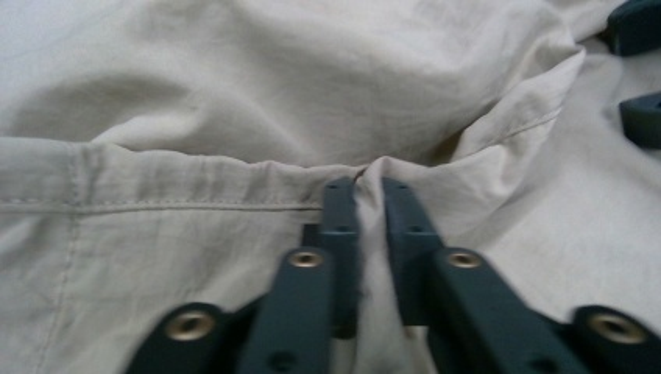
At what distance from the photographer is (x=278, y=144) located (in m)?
0.129

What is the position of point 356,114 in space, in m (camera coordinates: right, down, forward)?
(0.010, -0.028, 0.130)

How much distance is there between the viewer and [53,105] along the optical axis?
0.126 meters

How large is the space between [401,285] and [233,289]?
0.051 m

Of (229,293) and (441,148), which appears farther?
(441,148)

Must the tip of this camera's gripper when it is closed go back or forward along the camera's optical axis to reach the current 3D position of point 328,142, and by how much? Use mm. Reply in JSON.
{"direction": "forward", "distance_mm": 24}

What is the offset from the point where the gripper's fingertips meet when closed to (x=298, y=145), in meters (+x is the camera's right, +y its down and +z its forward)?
(-0.022, -0.018, 0.022)

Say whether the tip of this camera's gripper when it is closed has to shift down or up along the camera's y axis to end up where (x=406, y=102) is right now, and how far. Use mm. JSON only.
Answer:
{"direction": "up", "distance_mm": 34}

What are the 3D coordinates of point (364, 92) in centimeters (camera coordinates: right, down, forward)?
(1.2, -3.5, 12.7)

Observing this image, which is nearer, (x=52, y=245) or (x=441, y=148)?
(x=52, y=245)

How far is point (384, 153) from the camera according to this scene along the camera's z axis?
137 mm

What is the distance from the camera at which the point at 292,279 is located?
6.5 cm

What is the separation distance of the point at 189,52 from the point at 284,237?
0.286ft

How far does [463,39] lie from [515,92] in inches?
1.33

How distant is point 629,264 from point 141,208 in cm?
14.2

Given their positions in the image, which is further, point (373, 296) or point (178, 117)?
point (178, 117)

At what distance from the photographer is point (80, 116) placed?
0.424 ft

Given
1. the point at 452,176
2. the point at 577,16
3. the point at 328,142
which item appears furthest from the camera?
the point at 577,16

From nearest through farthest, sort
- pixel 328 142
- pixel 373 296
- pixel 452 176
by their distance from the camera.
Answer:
1. pixel 373 296
2. pixel 452 176
3. pixel 328 142

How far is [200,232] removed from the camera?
103 mm

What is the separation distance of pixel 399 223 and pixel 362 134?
6.0 cm

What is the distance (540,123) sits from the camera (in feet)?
0.380

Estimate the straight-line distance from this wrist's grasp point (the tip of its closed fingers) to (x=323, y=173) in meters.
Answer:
0.015

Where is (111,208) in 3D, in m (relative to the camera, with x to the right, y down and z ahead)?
(-0.065, 0.006, 0.100)

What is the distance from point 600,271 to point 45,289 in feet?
0.506

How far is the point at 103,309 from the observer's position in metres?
0.093

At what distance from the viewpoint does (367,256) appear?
8.6 centimetres
